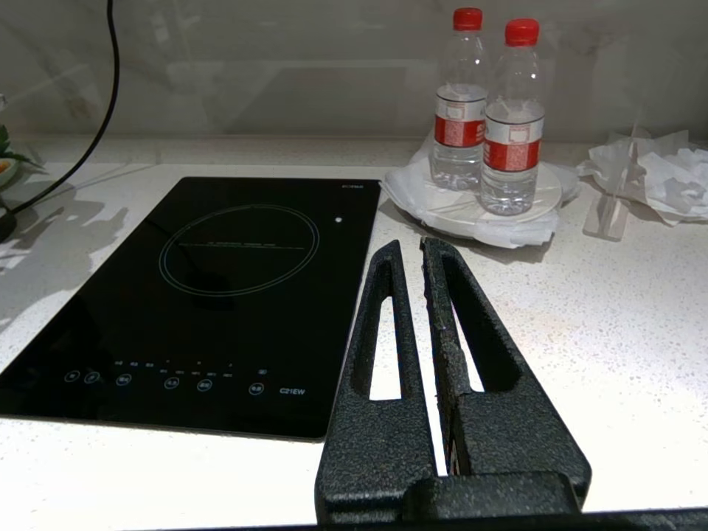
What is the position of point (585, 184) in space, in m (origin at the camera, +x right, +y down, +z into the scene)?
(0.318, -0.112, 0.633)

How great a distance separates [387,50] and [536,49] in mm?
194

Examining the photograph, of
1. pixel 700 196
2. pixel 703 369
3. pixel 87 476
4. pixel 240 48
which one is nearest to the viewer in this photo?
pixel 87 476

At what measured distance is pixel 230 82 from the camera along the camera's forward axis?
2.271 ft

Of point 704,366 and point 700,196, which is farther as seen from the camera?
point 700,196

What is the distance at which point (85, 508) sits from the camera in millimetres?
334

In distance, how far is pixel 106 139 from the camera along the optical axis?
77.6cm

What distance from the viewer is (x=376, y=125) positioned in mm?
697

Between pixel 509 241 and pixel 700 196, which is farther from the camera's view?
pixel 700 196

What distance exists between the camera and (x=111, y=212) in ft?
2.160

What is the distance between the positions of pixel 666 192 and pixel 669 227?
42 mm

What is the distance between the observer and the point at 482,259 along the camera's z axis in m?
0.522

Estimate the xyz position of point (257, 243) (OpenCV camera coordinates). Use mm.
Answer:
(-113, -26, 568)

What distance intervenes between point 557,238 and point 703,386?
223 millimetres

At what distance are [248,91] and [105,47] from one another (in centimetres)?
20.7

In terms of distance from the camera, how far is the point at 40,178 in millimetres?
751

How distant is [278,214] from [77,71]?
15.36 inches

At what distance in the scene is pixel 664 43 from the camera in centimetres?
57.2

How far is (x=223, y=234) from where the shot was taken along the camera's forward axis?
1.938 ft

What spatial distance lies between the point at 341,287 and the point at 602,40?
45.8 cm

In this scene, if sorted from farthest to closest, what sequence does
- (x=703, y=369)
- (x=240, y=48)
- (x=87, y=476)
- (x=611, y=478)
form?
(x=240, y=48) → (x=703, y=369) → (x=87, y=476) → (x=611, y=478)

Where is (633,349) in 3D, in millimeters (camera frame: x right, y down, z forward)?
(249, 75, 407)

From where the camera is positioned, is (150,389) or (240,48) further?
(240,48)
